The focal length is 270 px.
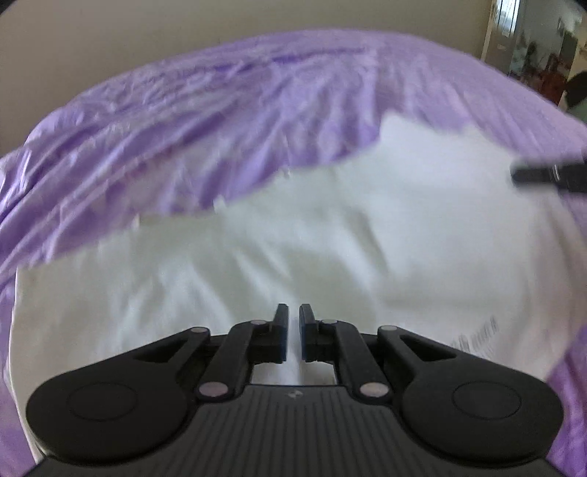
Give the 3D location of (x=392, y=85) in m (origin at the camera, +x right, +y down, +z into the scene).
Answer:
(0.189, -0.315, 0.445)

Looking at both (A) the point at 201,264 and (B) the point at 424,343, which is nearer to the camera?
(B) the point at 424,343

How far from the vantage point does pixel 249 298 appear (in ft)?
0.63

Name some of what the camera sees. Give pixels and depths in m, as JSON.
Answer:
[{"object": "purple bedsheet", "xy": [176, 121], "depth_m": 0.350}, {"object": "white garment", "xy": [279, 264], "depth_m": 0.210}]

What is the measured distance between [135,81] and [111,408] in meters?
0.70

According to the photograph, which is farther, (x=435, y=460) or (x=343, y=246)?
(x=343, y=246)

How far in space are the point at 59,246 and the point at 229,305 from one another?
0.664ft

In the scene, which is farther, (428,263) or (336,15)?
(336,15)

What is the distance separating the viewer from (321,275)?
20.7 centimetres

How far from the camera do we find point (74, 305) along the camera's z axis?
17.6cm

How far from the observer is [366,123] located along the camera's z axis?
0.35 metres

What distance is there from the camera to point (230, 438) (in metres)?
0.04

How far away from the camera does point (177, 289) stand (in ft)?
0.62

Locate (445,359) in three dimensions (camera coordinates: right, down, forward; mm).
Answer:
(47, 35, 72)

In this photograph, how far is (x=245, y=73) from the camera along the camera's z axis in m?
0.50

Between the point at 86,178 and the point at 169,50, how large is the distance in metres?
1.22

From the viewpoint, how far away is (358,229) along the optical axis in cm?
23.0

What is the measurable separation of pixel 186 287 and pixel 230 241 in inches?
2.06
